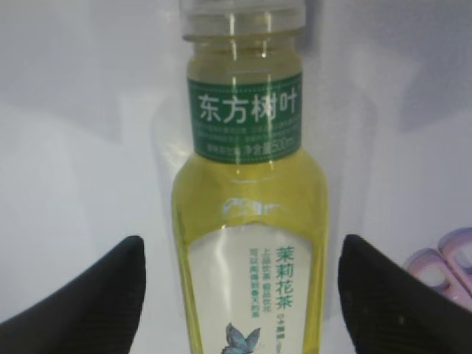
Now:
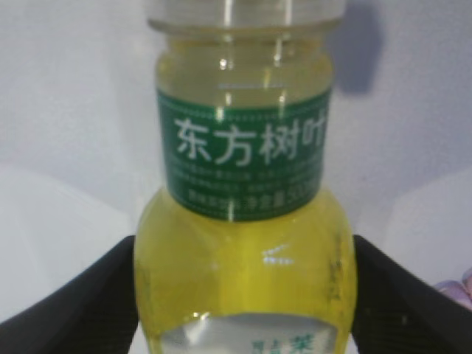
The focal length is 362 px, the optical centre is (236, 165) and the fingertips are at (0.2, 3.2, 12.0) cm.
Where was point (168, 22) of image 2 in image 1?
[195, 34]
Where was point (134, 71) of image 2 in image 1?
[171, 73]
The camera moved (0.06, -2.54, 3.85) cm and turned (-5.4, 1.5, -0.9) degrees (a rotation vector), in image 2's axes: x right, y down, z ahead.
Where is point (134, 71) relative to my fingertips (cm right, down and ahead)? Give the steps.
Same point in image 1: (171, 73)
Lens distortion: small
Without the rotation = (171, 73) rotated by (5.4, -1.5, 0.9) degrees = (161, 34)
Parallax in y = 34 - 71 = -37 px
Pixels from centre = 34 - 165 = -131 px
Depth = (focal length * move down - pixels from centre * move ahead) / parallax = (362 * (-2.54) - (-131) * 3.85) / (-37) = (-919.48 - (-504.35)) / (-37) = -415.13 / (-37) = 11.2 cm
Right of the camera = (x - centre x) * depth / focal length = (134 - 236) * 11.2 / 362 = -3.2 cm
Down from the camera = (y - centre y) * depth / focal length = (71 - 165) * 11.2 / 362 = -2.9 cm
Offset = (right, down, depth) - fingertips = (-3.2, -2.9, 11.2) - (0.2, 3.2, 12.0) = (-3.4, -6.1, -0.8) cm
Would closing now pinch that exact spot? no
